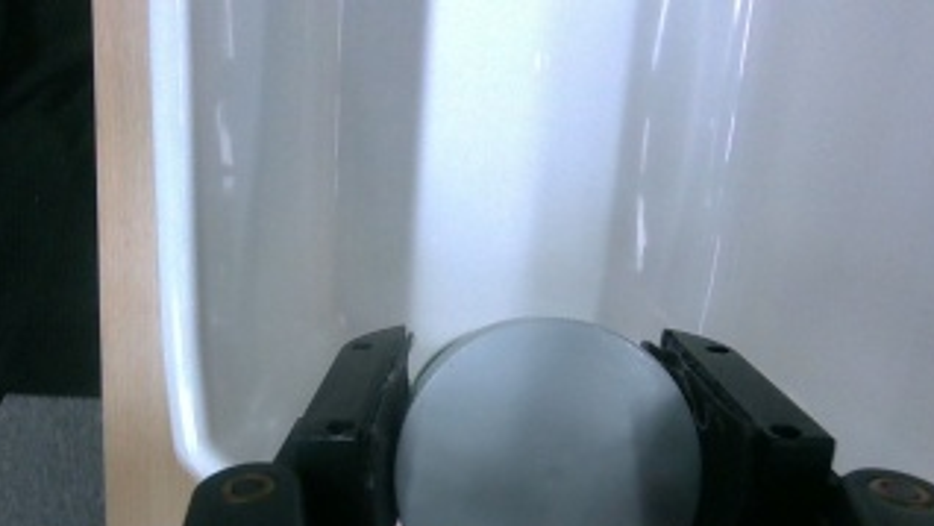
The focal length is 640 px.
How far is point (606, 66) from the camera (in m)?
0.24
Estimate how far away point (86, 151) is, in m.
0.26
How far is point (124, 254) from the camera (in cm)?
24.2
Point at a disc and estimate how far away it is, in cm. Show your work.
Position in the image: (550, 448)
Endpoints: (397, 474), (697, 474)
Size in pixels = 697 - 397 = 300 px
True size ≈ 3.8 cm
Depth = focal length · true size / size in pixels = 640 · 3.8 / 300 = 8.1 cm
